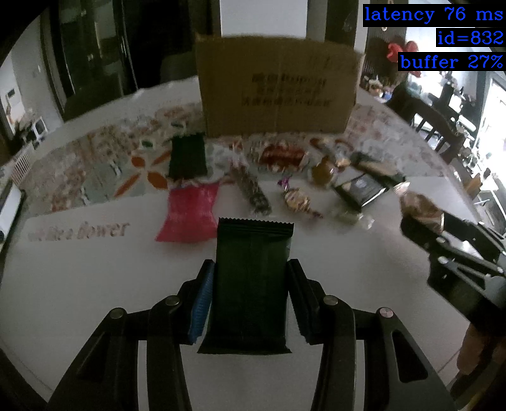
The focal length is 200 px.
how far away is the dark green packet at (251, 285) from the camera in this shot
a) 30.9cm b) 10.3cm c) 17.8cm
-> b) 10.3cm
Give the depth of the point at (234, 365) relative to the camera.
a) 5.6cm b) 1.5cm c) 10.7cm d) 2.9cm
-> c) 10.7cm
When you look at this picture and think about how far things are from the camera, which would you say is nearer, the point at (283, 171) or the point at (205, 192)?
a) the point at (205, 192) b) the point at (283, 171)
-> a) the point at (205, 192)
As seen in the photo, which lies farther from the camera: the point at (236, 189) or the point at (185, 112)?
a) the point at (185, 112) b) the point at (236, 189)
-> a) the point at (185, 112)
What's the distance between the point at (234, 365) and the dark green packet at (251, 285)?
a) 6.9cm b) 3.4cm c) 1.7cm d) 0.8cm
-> a) 6.9cm
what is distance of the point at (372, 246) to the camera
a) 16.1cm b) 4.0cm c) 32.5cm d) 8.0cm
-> a) 16.1cm
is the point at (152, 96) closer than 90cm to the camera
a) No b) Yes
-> b) Yes
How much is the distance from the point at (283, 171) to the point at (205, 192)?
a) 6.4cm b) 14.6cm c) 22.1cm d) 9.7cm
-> d) 9.7cm
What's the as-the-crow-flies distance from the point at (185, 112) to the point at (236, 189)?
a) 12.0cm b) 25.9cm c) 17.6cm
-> b) 25.9cm
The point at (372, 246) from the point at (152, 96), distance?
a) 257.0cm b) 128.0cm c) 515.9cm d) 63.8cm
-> d) 63.8cm
